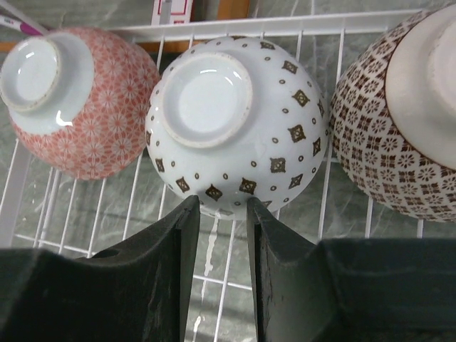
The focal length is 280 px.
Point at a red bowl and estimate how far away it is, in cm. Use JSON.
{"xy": [75, 100], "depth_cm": 16.9}
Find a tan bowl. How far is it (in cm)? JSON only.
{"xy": [399, 121], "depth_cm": 11.7}
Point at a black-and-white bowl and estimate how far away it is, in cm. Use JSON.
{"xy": [235, 121], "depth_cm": 12.9}
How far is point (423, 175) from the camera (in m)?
0.117
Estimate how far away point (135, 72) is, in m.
0.186
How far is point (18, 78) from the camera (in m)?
0.170
